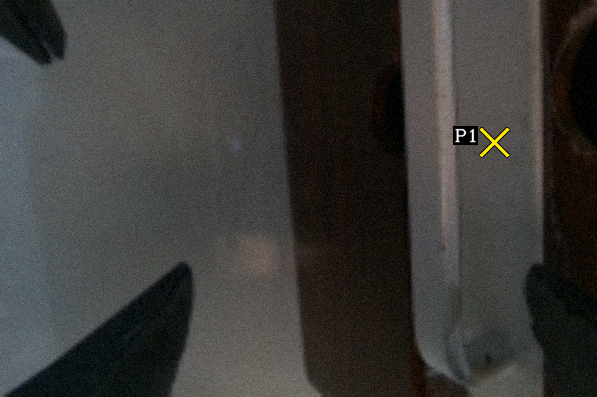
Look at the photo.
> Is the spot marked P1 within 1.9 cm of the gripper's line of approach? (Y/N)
N
